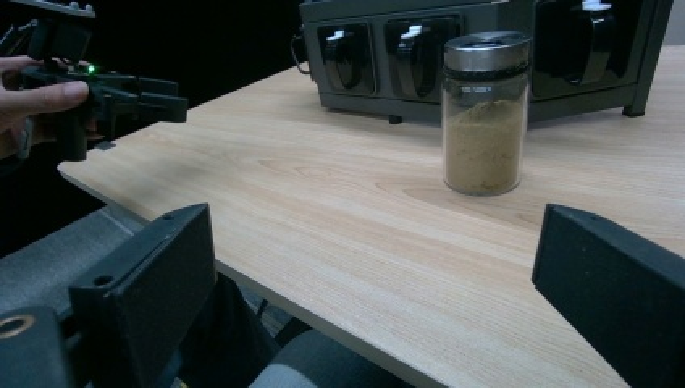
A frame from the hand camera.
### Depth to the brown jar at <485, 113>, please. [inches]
Roughly 8.1 inches.

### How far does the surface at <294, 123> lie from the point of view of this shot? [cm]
Looks like 43.2 centimeters.

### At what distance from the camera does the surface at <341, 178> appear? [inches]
I'd estimate 11.3 inches.

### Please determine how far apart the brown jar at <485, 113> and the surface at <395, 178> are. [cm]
Roughly 8.7 centimeters in a straight line.

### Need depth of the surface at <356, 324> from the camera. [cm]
Depth: 16.2 centimeters.

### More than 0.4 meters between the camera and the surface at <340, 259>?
nope

